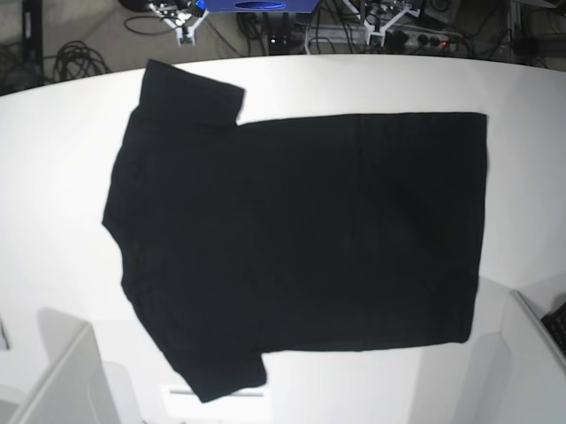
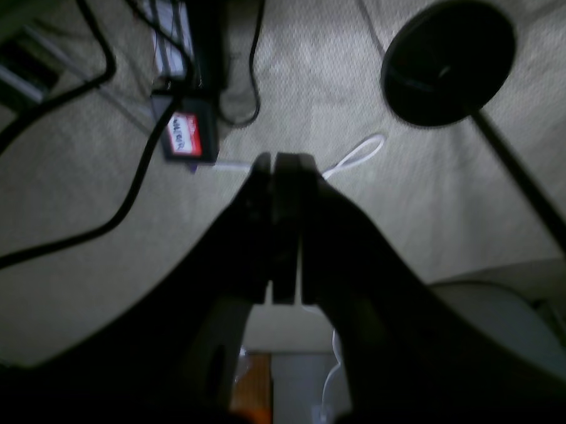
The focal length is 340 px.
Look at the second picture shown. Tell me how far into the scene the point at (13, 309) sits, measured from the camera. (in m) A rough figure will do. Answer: 1.11 m
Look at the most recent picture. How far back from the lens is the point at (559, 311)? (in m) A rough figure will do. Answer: 1.21 m
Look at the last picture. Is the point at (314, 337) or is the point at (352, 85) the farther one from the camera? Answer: the point at (314, 337)
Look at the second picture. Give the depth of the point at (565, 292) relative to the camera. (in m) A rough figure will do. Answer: 1.12 m
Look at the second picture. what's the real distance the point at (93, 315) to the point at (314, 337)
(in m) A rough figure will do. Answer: 0.77 m
